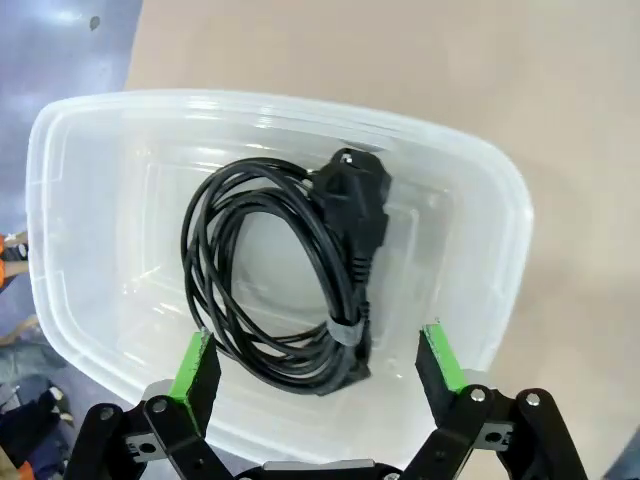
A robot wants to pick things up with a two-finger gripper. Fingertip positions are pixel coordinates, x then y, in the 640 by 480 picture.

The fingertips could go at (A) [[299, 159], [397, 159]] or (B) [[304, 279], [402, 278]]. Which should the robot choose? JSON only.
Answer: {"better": "B", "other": "slips"}

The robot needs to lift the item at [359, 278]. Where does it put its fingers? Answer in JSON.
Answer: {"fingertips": [[317, 288], [386, 294]]}

